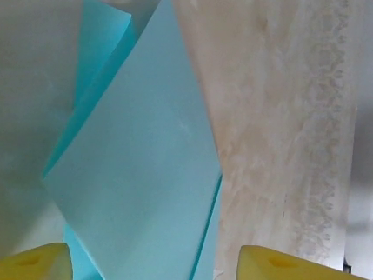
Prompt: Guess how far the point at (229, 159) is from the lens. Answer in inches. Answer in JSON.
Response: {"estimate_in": 7.7}

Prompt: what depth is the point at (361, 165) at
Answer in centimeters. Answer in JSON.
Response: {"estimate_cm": 61.8}

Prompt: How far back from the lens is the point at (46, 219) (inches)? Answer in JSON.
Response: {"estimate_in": 3.9}

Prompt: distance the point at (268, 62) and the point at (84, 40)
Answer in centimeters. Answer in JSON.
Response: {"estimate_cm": 15.6}

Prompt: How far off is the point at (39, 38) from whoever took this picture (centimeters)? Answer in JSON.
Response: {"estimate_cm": 9.1}

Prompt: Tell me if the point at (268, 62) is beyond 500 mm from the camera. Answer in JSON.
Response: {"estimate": false}

